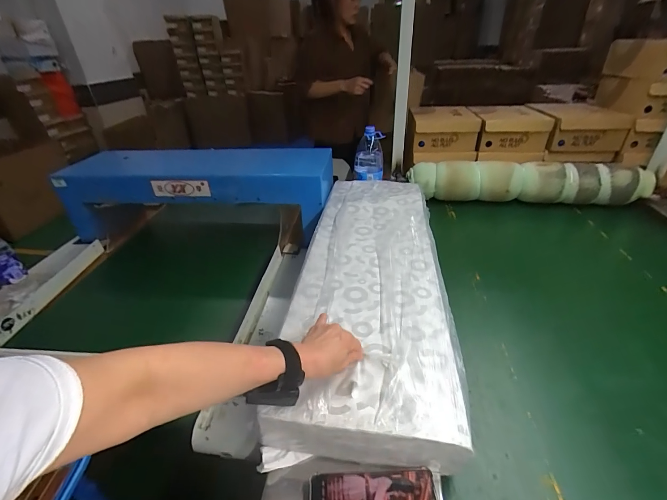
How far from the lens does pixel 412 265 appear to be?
73.2 centimetres

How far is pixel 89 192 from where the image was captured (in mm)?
1014

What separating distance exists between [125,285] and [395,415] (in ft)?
2.993

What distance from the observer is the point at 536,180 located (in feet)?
3.797

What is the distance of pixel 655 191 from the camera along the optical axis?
1115mm

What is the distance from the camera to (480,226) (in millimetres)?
1199

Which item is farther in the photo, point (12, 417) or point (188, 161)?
point (188, 161)

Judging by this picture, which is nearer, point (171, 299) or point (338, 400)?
point (338, 400)

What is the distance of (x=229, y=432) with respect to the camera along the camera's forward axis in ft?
1.900

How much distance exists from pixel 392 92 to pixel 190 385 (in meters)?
1.520

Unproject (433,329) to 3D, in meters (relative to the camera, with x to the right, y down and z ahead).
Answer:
(0.175, 0.140, 0.578)

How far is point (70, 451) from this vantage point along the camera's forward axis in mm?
237

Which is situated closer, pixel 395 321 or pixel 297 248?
pixel 395 321

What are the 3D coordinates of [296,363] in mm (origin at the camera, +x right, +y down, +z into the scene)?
(-47, 144, 416)

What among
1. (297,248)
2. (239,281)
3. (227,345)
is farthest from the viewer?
(239,281)

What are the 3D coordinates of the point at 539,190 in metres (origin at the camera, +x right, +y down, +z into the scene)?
(0.739, -0.213, 1.180)

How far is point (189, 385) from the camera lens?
316 mm

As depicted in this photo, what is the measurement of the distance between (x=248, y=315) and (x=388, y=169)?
811mm

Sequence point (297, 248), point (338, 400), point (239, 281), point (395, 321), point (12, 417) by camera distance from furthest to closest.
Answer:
point (239, 281) → point (297, 248) → point (395, 321) → point (338, 400) → point (12, 417)

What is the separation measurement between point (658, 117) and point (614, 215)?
1.305 ft

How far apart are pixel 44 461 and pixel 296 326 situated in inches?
15.36

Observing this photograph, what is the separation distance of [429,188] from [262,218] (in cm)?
62.4

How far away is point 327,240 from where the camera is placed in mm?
829
